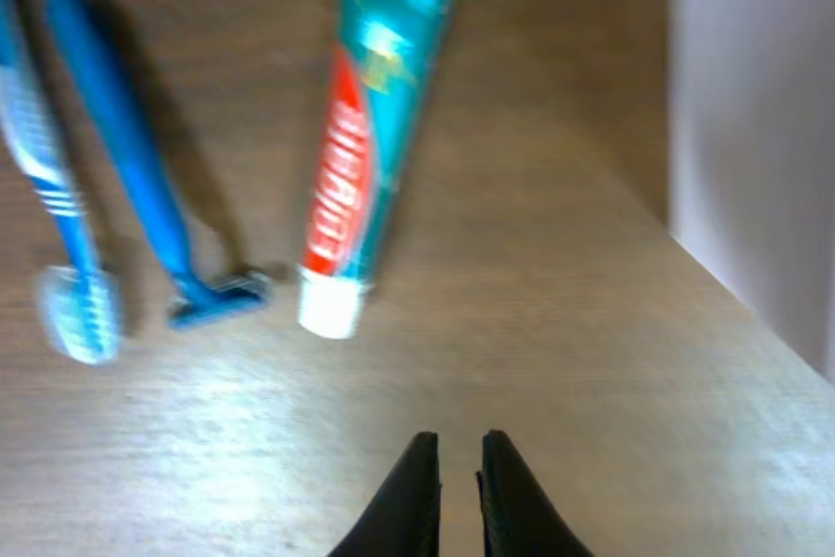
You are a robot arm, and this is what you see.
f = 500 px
distance camera the blue-and-white toothbrush @ 78,288
1. 78.7 centimeters 2. 161.4 centimeters 3. 38.4 centimeters 4. 18.7 centimeters
4

Which way is the blue-and-white toothbrush @ 78,288 from the fingertips, left or right, and how far?
1. 14.5 centimeters to the left 2. 14.5 centimeters to the right
1

